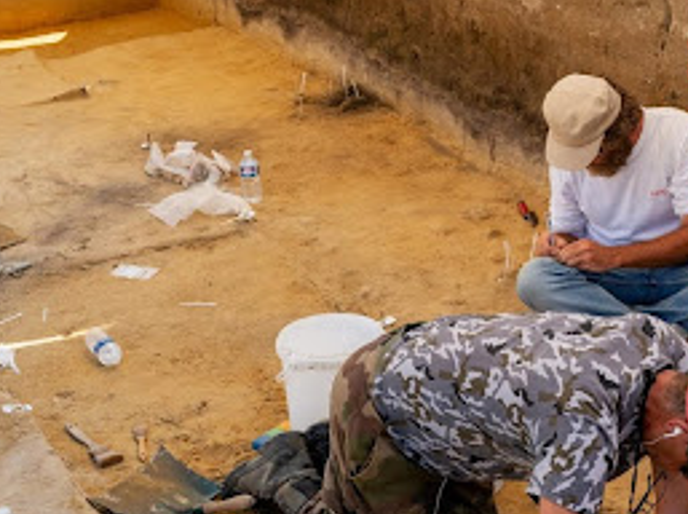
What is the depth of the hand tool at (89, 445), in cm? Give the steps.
Edge pixels: (63, 428), (122, 463)
Physical size across the view: about 21.3 cm
Size in pixels = sqrt((122 - 63)^2 + (463 - 428)^2) = 69 px
Focal length: about 1470 px
Depth = focal length * physical size / size in pixels = 1470 * 21.3 / 69 = 453.8 cm
